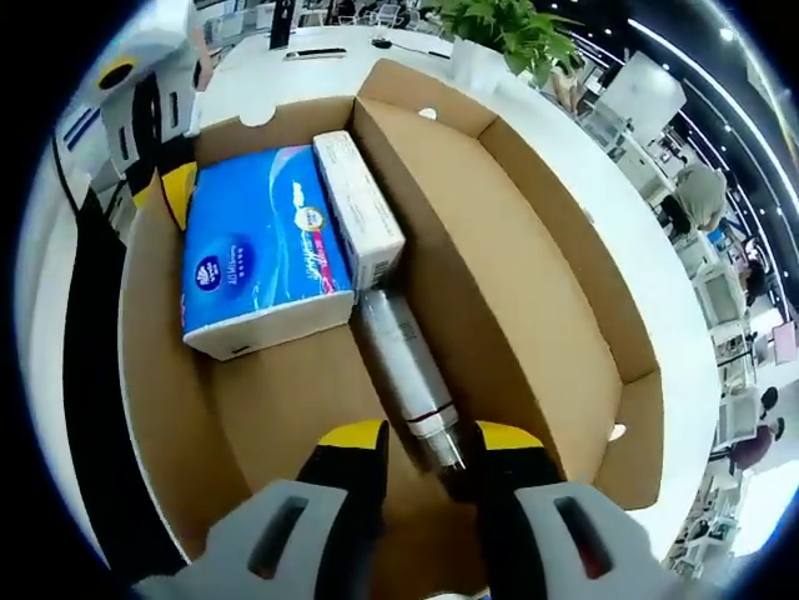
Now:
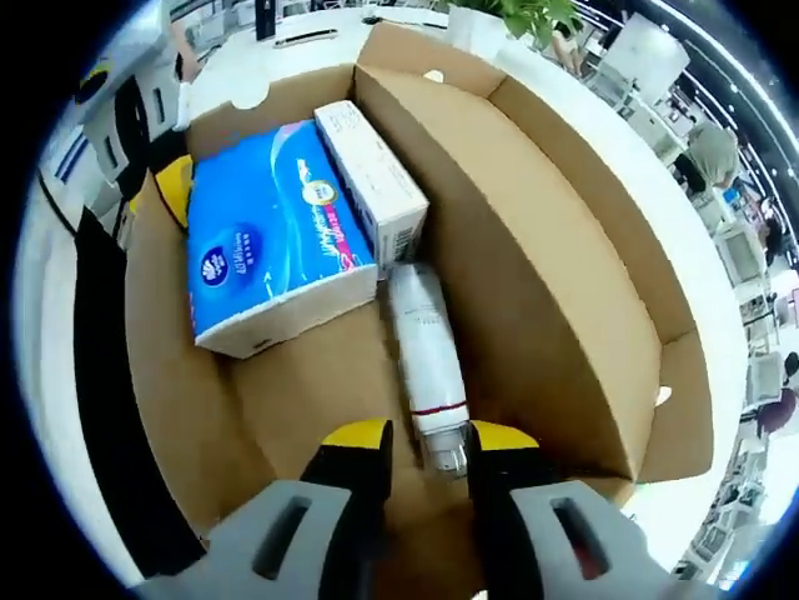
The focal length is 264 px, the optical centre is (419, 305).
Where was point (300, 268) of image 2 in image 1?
[285, 286]
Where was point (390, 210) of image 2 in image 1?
[370, 243]
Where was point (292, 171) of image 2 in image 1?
[288, 194]
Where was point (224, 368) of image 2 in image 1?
[205, 367]
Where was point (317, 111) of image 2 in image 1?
[316, 139]
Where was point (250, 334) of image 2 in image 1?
[233, 339]
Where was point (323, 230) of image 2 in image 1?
[310, 255]
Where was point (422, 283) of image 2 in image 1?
[396, 309]
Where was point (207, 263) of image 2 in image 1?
[202, 269]
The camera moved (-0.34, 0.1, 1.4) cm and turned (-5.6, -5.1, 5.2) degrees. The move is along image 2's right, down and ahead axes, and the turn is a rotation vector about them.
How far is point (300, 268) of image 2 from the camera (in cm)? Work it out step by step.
In image 1: (285, 286)
Lens distortion: too large to triangulate
Estimated depth ≈ 10.1 cm
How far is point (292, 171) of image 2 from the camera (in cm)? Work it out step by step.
In image 1: (288, 194)
Lens distortion: too large to triangulate
Estimated depth ≈ 11.6 cm
